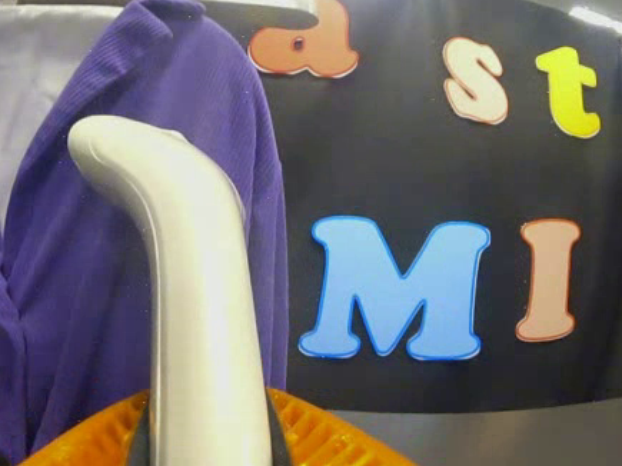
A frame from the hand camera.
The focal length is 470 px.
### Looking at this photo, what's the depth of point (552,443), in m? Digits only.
0.459

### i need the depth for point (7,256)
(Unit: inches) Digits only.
9.5

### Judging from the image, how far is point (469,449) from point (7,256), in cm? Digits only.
50.4

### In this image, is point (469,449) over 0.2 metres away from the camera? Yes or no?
Yes.

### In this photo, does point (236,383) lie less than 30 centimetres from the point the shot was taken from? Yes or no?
Yes.

